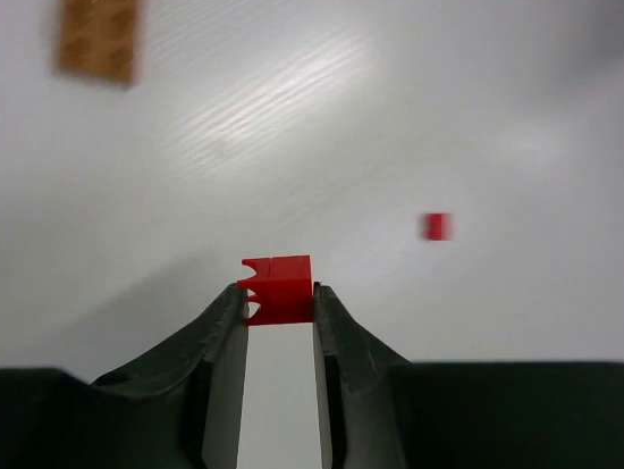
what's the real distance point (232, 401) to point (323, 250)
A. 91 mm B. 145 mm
B
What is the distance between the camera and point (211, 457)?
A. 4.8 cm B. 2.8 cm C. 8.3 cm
C
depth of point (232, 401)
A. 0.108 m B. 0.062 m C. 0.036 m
A
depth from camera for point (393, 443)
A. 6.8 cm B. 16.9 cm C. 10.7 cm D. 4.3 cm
D
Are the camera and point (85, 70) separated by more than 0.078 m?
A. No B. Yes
B
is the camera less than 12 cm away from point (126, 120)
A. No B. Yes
A
